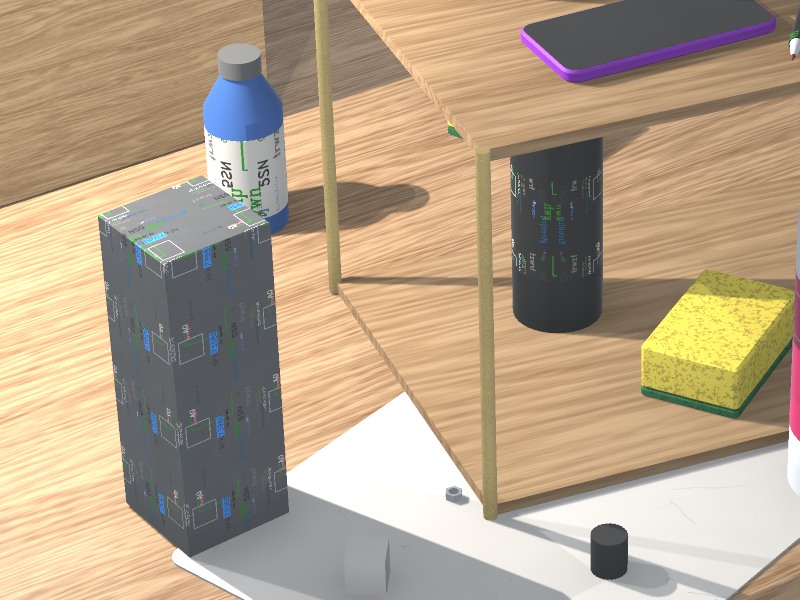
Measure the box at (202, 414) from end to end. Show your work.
Actual span ≈ 22.2 cm
Edge pixels: (180, 184), (216, 545)
Span in the image = sqrt((216 - 180)^2 + (545 - 184)^2) = 363 px
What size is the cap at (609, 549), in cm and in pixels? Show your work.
Actual span ≈ 3.2 cm
Edge pixels: (609, 524), (609, 579)
Span in the image = 579 - 524 = 55 px
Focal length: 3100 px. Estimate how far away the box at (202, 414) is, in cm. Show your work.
Distance = focal length * actual span / span in the image = 3100 * 22.2 / 363 = 189.6 cm
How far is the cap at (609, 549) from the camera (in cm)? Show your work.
Distance = focal length * actual span / span in the image = 3100 * 3.2 / 55 = 180.4 cm
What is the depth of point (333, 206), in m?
2.071
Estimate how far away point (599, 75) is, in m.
1.815
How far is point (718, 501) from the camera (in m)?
1.892
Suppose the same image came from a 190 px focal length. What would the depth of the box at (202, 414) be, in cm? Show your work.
Distance = focal length * actual span / span in the image = 190 * 22.2 / 363 = 11.6 cm
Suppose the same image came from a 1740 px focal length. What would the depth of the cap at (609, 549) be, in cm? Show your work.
Distance = focal length * actual span / span in the image = 1740 * 3.2 / 55 = 101.2 cm
